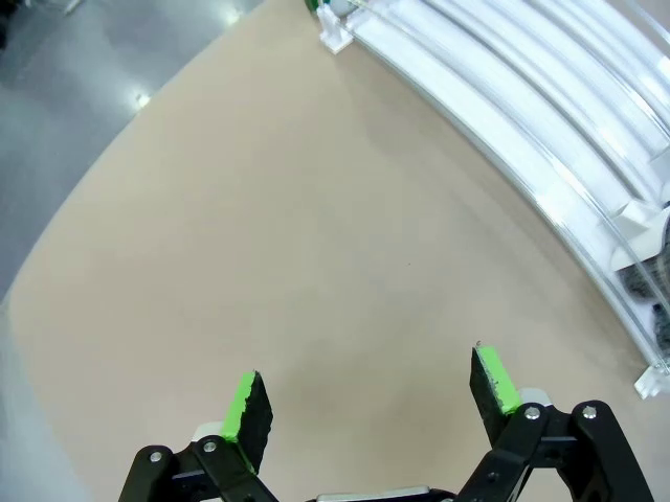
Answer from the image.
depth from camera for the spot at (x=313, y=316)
Roughly 256 mm
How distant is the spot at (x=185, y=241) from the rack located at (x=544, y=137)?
Roughly 279 mm
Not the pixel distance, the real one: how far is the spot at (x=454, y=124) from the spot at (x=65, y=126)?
Roughly 2031 mm
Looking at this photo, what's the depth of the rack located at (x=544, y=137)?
Roughly 228 mm
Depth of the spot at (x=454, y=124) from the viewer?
Roughly 248 mm
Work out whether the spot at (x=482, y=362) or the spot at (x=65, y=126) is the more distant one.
The spot at (x=65, y=126)
